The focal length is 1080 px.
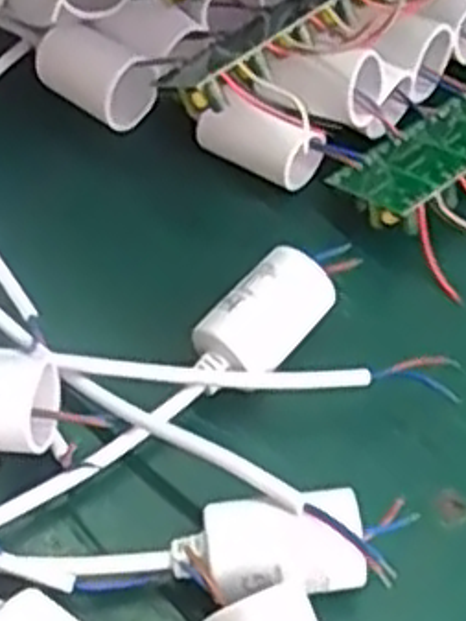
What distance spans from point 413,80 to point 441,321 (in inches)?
4.11

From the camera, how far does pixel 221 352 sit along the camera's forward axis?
0.347m

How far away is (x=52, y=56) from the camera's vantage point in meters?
0.407

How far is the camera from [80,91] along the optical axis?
1.354 ft

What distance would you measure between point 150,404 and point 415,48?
7.13 inches

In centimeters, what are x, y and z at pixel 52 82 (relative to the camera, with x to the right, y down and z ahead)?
(-7.0, -8.8, 41.2)

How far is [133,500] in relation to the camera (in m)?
0.349

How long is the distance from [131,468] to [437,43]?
0.210 m

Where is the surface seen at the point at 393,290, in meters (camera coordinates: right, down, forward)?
(0.057, -0.007, 0.393)

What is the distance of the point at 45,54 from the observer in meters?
0.407

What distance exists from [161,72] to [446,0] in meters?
0.118

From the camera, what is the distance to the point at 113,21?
0.400m

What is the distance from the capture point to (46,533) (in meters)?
0.333

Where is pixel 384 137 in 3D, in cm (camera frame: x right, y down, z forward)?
(5.8, -6.6, 41.6)

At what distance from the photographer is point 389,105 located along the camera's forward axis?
1.390 feet

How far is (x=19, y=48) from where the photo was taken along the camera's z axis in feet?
1.398
